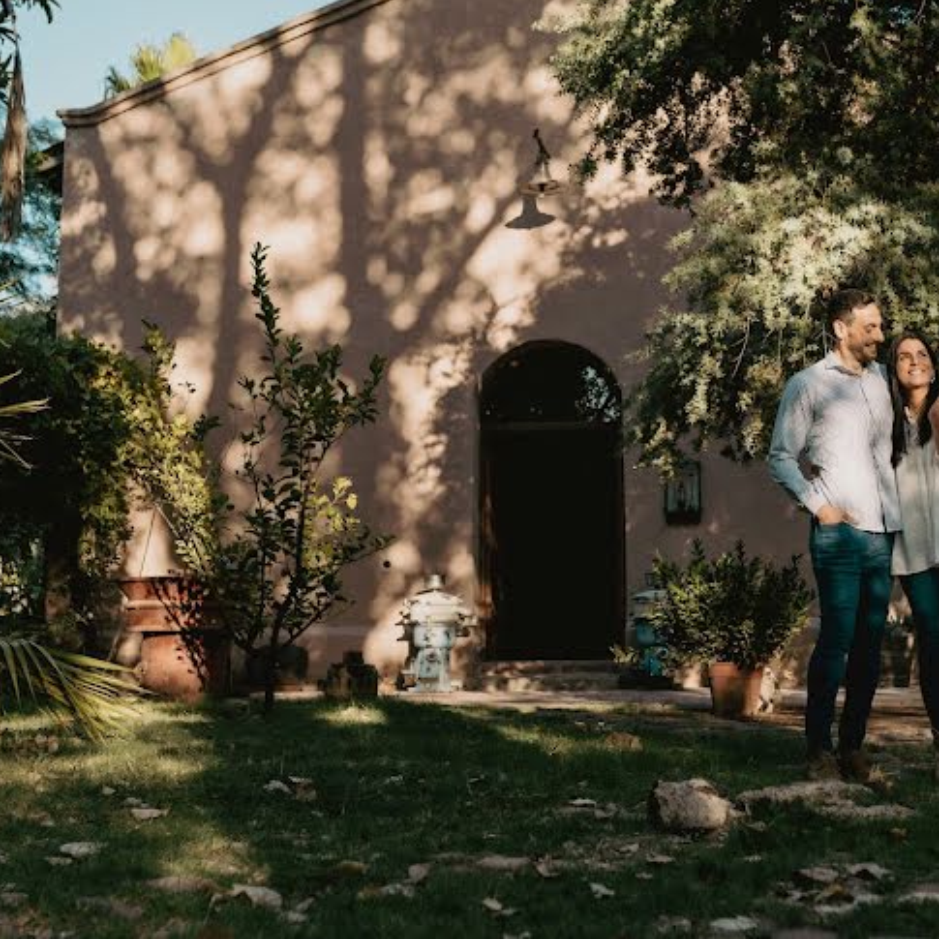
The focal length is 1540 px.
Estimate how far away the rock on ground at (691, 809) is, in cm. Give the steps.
Endpoints: (649, 805), (733, 805)
Actual span ≈ 27.8 cm
Apparent span = 733 − 649 = 84 px
Depth = focal length × actual span ÷ apparent span = 1540 × 27.8 ÷ 84 = 509.7 cm
